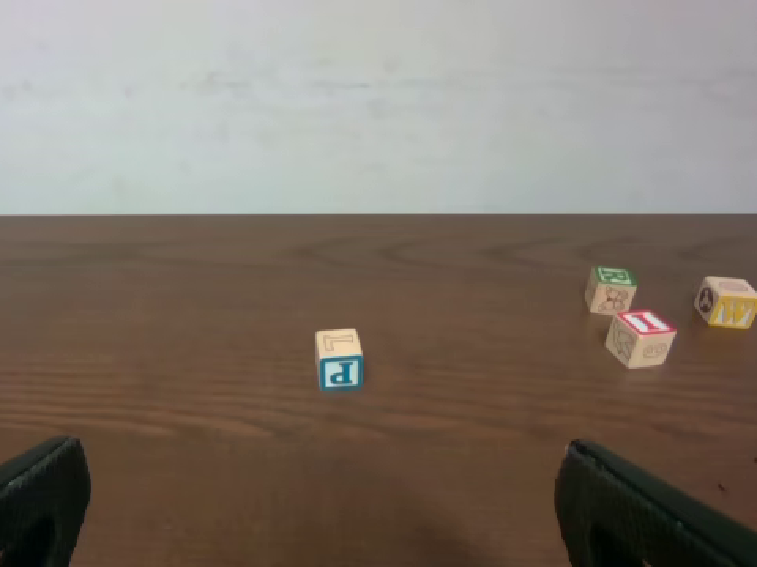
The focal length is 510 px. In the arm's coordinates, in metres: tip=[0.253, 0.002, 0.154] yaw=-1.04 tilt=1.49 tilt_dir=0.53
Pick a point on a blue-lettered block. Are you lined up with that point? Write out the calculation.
Blue-lettered block: pixel (339, 352)
Where the gripper would land if lowered vertically: below the image
Gap right in the image ≈ 0.015 m
Gap up in the image ≈ 0.209 m
Image right, in the arm's axes = (cos(yaw), sin(yaw)) = (cos(-1.04), sin(-1.04)) = (0.506, -0.862)
Image up, in the arm's axes = (-sin(yaw), cos(yaw)) = (0.862, 0.506)
Move = gap right * image right + gap up * image up = 0.015 * (0.506, -0.862) + 0.209 * (0.862, 0.506) = (0.188, 0.093) m
Goal = tip + move = (0.253, 0.002) + (0.188, 0.093) = (0.441, 0.095) m
Length of the move = sqrt(0.188^2 + 0.093^2) = 0.210 m
Lined up (within 0.02 m)? 0.210 >= 0.02, so no
